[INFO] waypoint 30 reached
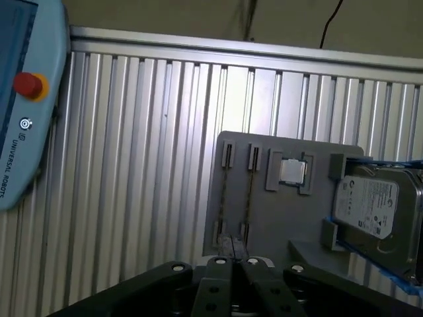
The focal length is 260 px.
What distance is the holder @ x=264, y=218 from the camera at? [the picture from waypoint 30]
Its depth is about 37.0cm.
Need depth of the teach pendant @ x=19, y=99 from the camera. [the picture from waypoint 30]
34.0cm.
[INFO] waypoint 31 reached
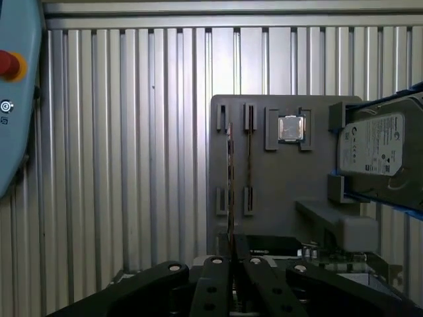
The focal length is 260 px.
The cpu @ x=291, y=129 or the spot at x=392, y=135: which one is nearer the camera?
The closer one is the spot at x=392, y=135.
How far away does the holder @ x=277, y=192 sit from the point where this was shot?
It's roughly 35.3cm from the lens.
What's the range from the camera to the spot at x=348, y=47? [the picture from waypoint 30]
Estimated at 102.9cm.
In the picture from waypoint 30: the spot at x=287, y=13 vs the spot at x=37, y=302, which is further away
The spot at x=287, y=13 is farther.
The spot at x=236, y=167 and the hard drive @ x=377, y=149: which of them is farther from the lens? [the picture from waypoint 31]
That's the spot at x=236, y=167.
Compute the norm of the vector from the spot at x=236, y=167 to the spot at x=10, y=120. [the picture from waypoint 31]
Just about 29.2cm.
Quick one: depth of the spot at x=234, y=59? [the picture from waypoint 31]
Around 35.6cm.
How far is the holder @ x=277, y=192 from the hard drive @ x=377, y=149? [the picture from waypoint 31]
Looks like 13.1cm.
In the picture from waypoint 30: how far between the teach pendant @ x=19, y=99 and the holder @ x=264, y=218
36.7cm or so.
